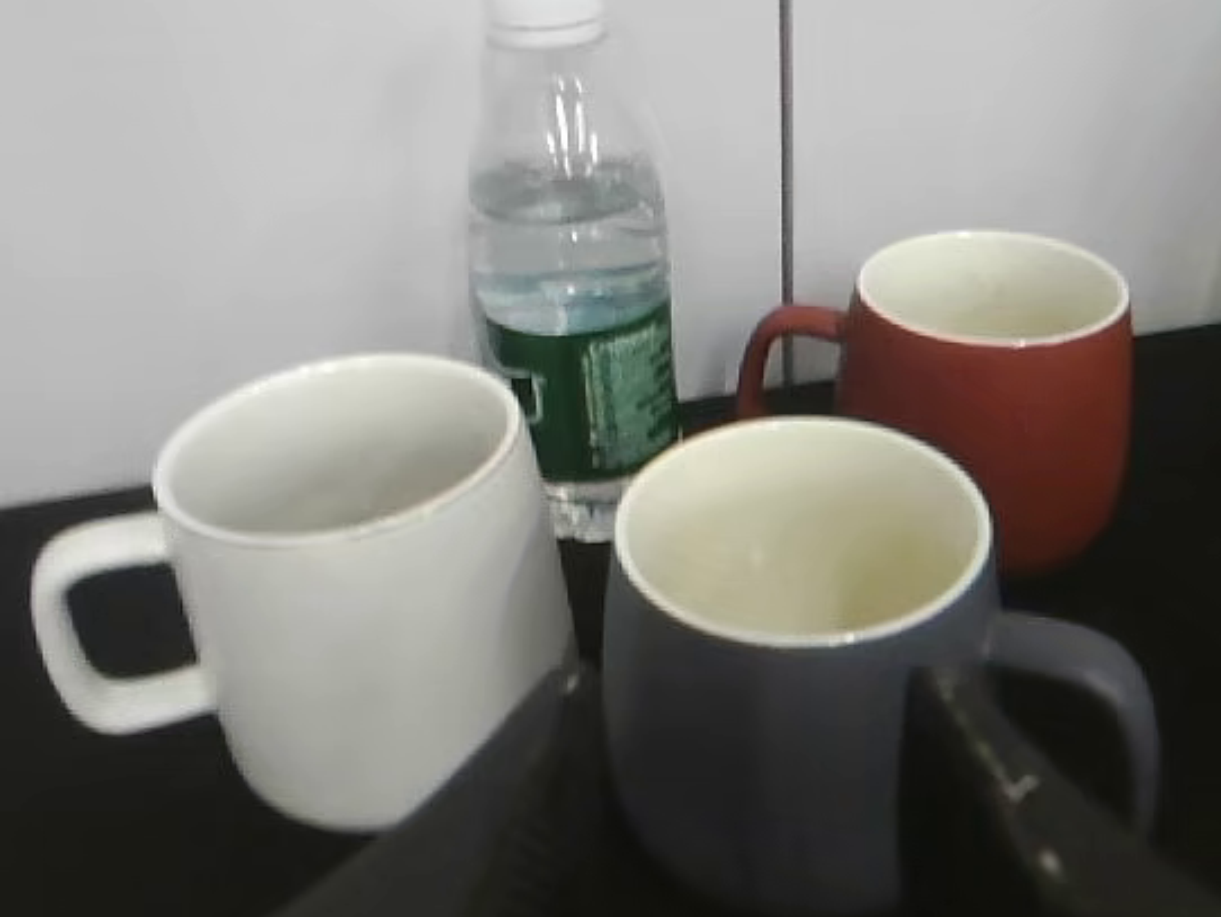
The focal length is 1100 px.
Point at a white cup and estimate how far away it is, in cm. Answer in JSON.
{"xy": [359, 577], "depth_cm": 22.6}
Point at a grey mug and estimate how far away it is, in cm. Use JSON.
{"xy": [791, 643], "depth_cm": 19.5}
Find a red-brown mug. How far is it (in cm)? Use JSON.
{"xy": [992, 375], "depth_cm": 29.1}
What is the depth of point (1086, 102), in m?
0.40
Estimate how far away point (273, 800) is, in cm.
26.4
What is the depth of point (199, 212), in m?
0.34
